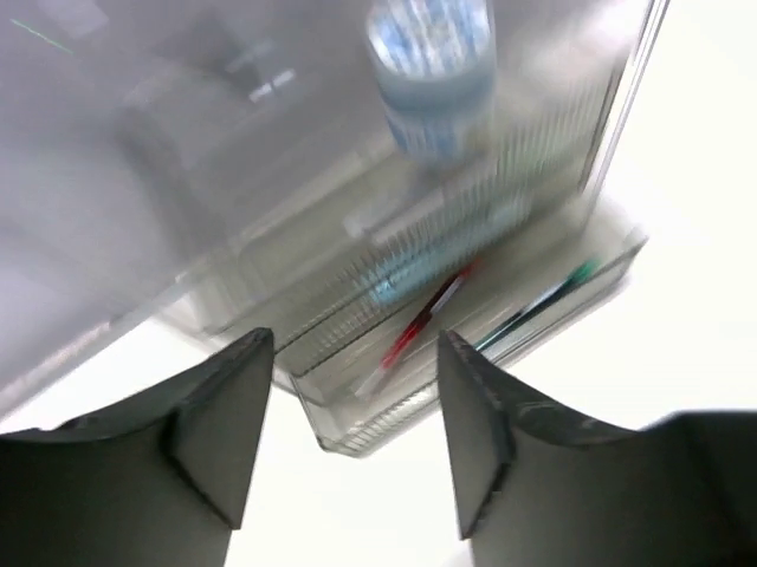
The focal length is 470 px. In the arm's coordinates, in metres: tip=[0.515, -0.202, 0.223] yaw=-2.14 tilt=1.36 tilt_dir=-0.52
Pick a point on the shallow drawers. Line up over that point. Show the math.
Shallow drawers: at (390, 414)
Spot straight below the gripper: (423, 441)
Error right in the image ≈ -0.023 m
Error up in the image ≈ 0.021 m
Image right, in the arm's axes = (cos(yaw), sin(yaw)) = (cos(-2.14), sin(-2.14)) = (-0.539, -0.842)
Image up, in the arm's axes = (-sin(yaw), cos(yaw)) = (0.842, -0.539)
Move = error right · image right + error up · image up = -0.023 · (-0.539, -0.842) + 0.021 · (0.842, -0.539) = (0.030, 0.008) m
New position = tip + move = (0.515, -0.202) + (0.030, 0.008) = (0.545, -0.194) m
Length of the move = √(0.030² + 0.008²) = 0.031 m
Lined up before moving (within 0.02 m)? 0.031 ≥ 0.02, so no
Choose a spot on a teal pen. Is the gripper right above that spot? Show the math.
Teal pen: at (538, 301)
Spot straight below the gripper: (423, 441)
Error right in the image ≈ 0.094 m
Error up in the image ≈ 0.100 m
Image right, in the arm's axes = (cos(yaw), sin(yaw)) = (cos(-2.14), sin(-2.14)) = (-0.539, -0.842)
Image up, in the arm's axes = (-sin(yaw), cos(yaw)) = (0.842, -0.539)
Move = error right · image right + error up · image up = 0.094 · (-0.539, -0.842) + 0.100 · (0.842, -0.539) = (0.034, -0.133) m
New position = tip + move = (0.515, -0.202) + (0.034, -0.133) = (0.549, -0.335) m
Length of the move = √(0.034² + (-0.133)²) = 0.137 m
Lined up (within 0.02 m)? 0.137 ≥ 0.02, so no
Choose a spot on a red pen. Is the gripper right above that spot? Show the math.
Red pen: at (419, 325)
Spot straight below the gripper: (423, 441)
Error right in the image ≈ 0.002 m
Error up in the image ≈ 0.086 m
Image right, in the arm's axes = (cos(yaw), sin(yaw)) = (cos(-2.14), sin(-2.14)) = (-0.539, -0.842)
Image up, in the arm's axes = (-sin(yaw), cos(yaw)) = (0.842, -0.539)
Move = error right · image right + error up · image up = 0.002 · (-0.539, -0.842) + 0.086 · (0.842, -0.539) = (0.071, -0.048) m
New position = tip + move = (0.515, -0.202) + (0.071, -0.048) = (0.586, -0.250) m
Length of the move = √(0.071² + (-0.048)²) = 0.086 m
Lined up (within 0.02 m)? 0.086 ≥ 0.02, so no
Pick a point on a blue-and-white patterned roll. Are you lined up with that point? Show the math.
Blue-and-white patterned roll: at (432, 71)
Spot straight below the gripper: (423, 441)
Error right in the image ≈ 0.031 m
Error up in the image ≈ 0.148 m
Image right, in the arm's axes = (cos(yaw), sin(yaw)) = (cos(-2.14), sin(-2.14)) = (-0.539, -0.842)
Image up, in the arm's axes = (-sin(yaw), cos(yaw)) = (0.842, -0.539)
Move = error right · image right + error up · image up = 0.031 · (-0.539, -0.842) + 0.148 · (0.842, -0.539) = (0.108, -0.106) m
New position = tip + move = (0.515, -0.202) + (0.108, -0.106) = (0.623, -0.308) m
Length of the move = √(0.108² + (-0.106)²) = 0.151 m
Lined up (within 0.02 m)? 0.151 ≥ 0.02, so no
